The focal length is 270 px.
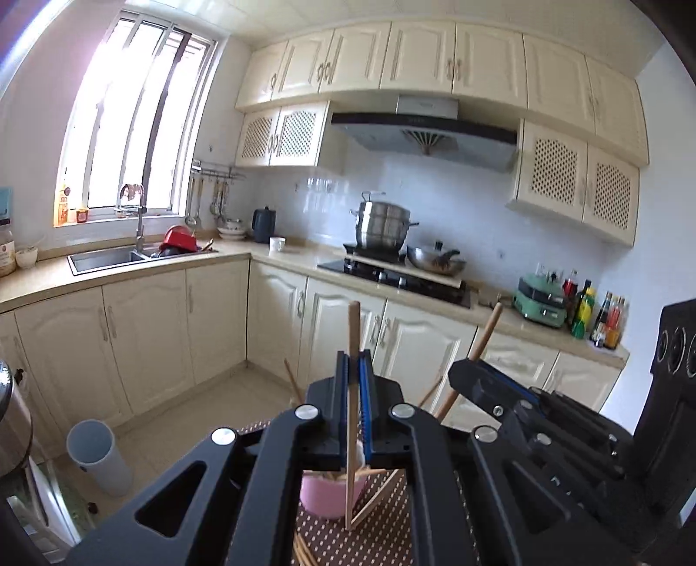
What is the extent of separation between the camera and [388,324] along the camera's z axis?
3.972 ft

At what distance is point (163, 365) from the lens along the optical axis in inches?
44.82

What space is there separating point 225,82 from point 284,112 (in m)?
0.594

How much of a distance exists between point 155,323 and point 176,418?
55.9 centimetres

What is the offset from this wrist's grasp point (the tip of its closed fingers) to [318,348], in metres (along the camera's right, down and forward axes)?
(-0.171, 0.272, 1.309)

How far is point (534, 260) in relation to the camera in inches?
53.16

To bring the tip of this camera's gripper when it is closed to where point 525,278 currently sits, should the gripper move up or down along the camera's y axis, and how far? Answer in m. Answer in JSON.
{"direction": "up", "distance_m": 0.109}

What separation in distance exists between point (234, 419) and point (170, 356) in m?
0.498

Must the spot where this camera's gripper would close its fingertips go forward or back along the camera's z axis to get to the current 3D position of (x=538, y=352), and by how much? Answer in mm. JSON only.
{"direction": "forward", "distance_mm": 832}

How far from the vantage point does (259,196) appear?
2.062m

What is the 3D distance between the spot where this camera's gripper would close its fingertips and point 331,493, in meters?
0.271

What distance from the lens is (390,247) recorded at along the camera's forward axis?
54.55 inches

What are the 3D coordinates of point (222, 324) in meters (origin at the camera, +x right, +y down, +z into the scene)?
(-0.771, 0.195, 1.492)

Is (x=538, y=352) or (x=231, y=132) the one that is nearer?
(x=538, y=352)

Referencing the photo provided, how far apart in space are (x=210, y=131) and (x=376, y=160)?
1242 millimetres

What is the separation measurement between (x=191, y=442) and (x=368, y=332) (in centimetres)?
109.0

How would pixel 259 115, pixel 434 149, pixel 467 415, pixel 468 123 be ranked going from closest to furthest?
1. pixel 468 123
2. pixel 467 415
3. pixel 434 149
4. pixel 259 115

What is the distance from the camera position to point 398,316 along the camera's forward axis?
118.2 cm

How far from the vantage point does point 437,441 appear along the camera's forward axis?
6.6 cm

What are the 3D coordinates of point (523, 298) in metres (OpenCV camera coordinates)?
(0.863, 0.032, 1.134)

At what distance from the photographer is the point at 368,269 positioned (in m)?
1.387

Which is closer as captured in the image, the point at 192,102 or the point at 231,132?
the point at 192,102

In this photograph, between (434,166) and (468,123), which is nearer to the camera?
(468,123)

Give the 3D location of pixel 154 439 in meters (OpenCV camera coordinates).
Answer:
(-1.009, 0.755, 0.947)

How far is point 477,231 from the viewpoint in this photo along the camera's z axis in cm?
147.1

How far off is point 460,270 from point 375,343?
56.2 centimetres

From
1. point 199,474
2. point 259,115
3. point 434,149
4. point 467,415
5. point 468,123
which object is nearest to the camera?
point 199,474
